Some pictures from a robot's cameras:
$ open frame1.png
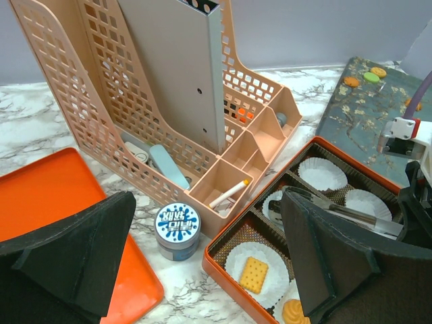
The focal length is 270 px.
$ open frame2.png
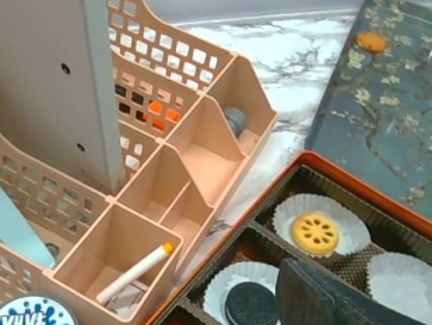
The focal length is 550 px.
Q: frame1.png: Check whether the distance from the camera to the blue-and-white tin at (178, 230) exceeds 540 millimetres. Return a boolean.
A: false
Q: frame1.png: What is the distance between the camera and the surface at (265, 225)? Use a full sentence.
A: Looking through the camera, the surface at (265, 225) is about 404 millimetres away.
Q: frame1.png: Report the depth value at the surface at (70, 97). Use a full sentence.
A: The depth of the surface at (70, 97) is 375 millimetres.
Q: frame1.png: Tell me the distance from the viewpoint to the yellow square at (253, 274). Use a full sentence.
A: The yellow square at (253, 274) has a depth from the camera of 384 millimetres.
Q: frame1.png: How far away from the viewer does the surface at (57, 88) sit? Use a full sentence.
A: The camera sees the surface at (57, 88) at a depth of 378 millimetres.
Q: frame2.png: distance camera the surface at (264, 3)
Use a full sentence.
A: In camera coordinates, the surface at (264, 3) has a depth of 819 millimetres.
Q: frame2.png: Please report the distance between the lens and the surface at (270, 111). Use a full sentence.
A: From where the picture was taken, the surface at (270, 111) is about 604 millimetres away.
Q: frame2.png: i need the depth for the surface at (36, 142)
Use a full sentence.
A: The surface at (36, 142) appears at a camera distance of 433 millimetres.
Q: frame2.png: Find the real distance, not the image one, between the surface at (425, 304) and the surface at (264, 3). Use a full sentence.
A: The actual distance between the surface at (425, 304) and the surface at (264, 3) is close to 485 millimetres.
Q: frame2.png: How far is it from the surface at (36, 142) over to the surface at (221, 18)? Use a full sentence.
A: The actual distance between the surface at (36, 142) and the surface at (221, 18) is close to 432 millimetres.
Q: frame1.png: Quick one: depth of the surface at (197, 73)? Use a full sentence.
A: From where the picture was taken, the surface at (197, 73) is about 307 millimetres away.
